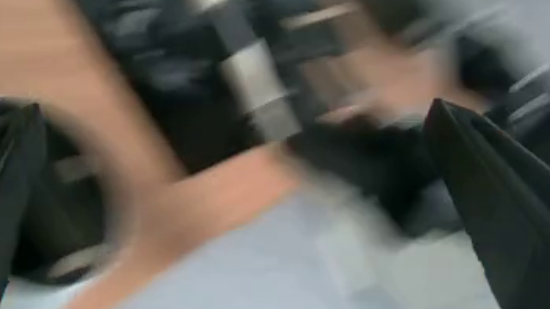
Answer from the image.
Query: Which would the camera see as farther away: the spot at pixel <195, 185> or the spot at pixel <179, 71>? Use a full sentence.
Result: Between the spot at pixel <179, 71> and the spot at pixel <195, 185>, the one that lies farther from the camera is the spot at pixel <179, 71>.
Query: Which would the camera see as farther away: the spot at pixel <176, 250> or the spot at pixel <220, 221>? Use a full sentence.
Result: Between the spot at pixel <220, 221> and the spot at pixel <176, 250>, the one that lies farther from the camera is the spot at pixel <220, 221>.
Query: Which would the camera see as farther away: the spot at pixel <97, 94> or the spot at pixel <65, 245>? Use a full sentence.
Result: Between the spot at pixel <65, 245> and the spot at pixel <97, 94>, the one that lies farther from the camera is the spot at pixel <97, 94>.
